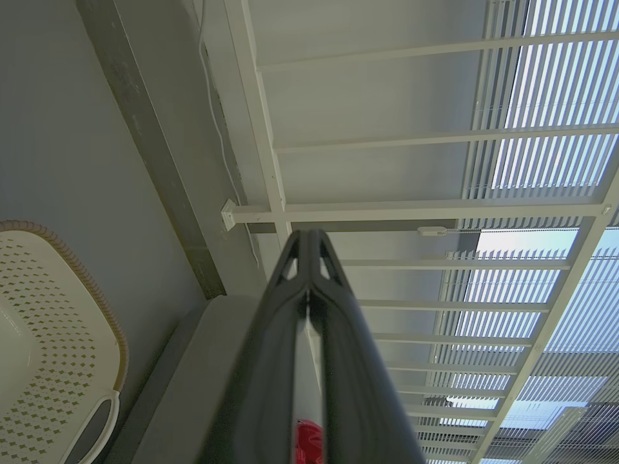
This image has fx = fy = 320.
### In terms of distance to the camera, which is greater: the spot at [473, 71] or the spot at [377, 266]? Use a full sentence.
Comparing how far the spot at [473, 71] and the spot at [377, 266] are from the camera, the farther is the spot at [377, 266].

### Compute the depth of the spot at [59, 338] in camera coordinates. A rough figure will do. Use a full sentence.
Looking through the camera, the spot at [59, 338] is about 423 mm away.

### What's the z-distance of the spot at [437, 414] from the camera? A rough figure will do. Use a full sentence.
The estimated depth of the spot at [437, 414] from the camera is 1902 mm.

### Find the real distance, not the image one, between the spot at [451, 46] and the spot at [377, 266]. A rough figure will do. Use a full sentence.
From the spot at [451, 46] to the spot at [377, 266] it is 657 mm.

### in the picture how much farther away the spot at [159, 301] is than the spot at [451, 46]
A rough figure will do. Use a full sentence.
Relative to the spot at [451, 46], the spot at [159, 301] is further back by 135 mm.

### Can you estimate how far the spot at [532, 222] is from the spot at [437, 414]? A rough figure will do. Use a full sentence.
distance from the spot at [437, 414] to the spot at [532, 222] is roughly 1441 mm

